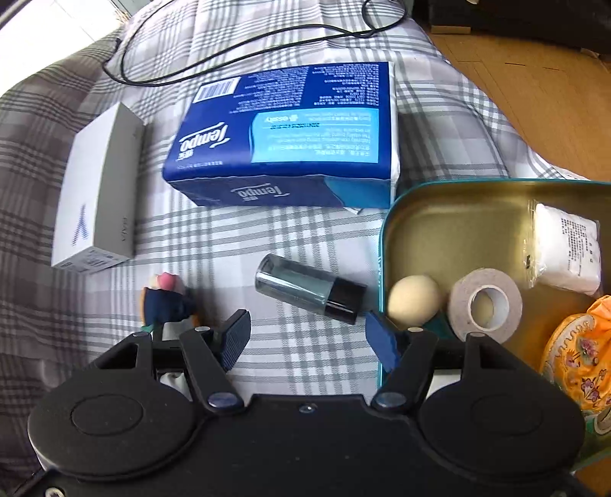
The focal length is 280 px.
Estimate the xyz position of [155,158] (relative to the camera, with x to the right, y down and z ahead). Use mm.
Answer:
(-166, -99, 268)

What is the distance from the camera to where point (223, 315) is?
206 millimetres

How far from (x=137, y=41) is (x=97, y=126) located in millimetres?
245

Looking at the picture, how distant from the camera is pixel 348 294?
0.543 feet

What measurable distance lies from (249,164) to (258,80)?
0.072 m

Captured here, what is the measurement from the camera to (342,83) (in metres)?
0.159

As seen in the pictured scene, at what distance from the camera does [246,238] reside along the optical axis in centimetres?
21.6

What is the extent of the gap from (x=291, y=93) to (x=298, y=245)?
106 millimetres

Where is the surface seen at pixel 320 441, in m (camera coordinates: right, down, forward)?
(0.002, 0.036, 0.045)

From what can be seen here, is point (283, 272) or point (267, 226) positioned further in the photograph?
point (267, 226)

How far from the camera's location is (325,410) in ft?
0.178

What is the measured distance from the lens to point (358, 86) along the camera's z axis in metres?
0.155

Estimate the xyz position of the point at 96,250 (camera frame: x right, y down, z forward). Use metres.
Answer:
(-0.190, 0.002, 0.206)

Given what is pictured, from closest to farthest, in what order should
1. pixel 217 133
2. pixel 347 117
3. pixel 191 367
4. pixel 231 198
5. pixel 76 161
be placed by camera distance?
pixel 191 367, pixel 347 117, pixel 217 133, pixel 231 198, pixel 76 161

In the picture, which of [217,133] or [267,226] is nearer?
[217,133]

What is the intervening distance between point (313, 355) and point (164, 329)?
10.2cm

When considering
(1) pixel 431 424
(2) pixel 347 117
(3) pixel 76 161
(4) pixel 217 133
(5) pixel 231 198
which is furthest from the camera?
(3) pixel 76 161

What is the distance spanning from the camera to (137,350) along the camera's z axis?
0.075 metres

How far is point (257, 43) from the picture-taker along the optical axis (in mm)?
275

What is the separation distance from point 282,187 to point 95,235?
0.567 feet

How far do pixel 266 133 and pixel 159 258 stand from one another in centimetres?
15.3

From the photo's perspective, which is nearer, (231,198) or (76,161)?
(231,198)

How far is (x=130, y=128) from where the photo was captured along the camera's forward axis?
263mm
